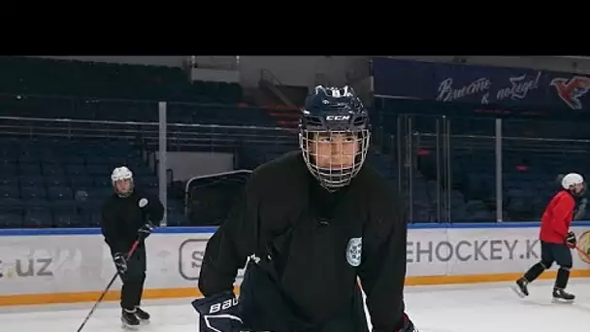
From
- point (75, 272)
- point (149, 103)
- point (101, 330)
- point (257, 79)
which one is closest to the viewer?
point (101, 330)

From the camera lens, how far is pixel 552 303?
17.1ft

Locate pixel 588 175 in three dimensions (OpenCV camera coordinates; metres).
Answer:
(3.68, 0.12, 8.62)

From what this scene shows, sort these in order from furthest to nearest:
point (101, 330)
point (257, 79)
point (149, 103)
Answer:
point (257, 79)
point (149, 103)
point (101, 330)

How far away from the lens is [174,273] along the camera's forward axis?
18.0 ft

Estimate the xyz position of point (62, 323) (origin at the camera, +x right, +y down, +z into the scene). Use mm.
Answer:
(-1517, 1029, 4488)

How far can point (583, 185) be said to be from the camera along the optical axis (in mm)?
5477

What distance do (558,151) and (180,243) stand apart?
17.4 ft

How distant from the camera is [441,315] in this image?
15.4 feet

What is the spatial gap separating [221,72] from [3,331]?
670cm

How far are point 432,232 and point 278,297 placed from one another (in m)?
4.90

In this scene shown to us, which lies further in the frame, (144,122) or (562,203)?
(144,122)

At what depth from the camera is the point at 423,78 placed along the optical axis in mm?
10766

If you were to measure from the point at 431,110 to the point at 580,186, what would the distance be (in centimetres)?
557

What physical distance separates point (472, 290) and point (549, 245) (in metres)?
0.79

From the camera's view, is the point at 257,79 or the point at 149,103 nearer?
the point at 149,103

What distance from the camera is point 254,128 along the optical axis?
679 centimetres

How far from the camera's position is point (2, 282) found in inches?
197

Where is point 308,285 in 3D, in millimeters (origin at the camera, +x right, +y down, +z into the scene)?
(28, 252, 1448)

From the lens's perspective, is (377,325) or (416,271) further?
(416,271)

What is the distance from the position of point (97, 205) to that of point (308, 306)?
5.45 metres

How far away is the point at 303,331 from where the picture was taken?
1.49m

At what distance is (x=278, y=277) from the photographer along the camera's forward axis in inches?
58.3
